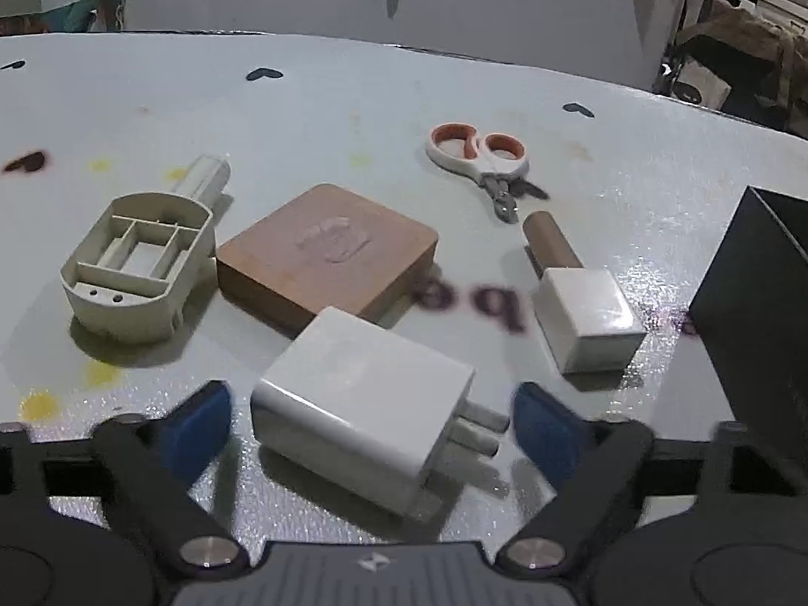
<question>If objects are stored in an array ordered by image column, with index 0 at the left, which gets the last index: the white charger or the white square block at <589, 324>?</question>
<answer>The white square block.</answer>
<question>If the white square block at <589, 324> drifted to the right in the image and the white charger didn't move, would the two get closer horizontally?</question>
<answer>No.</answer>
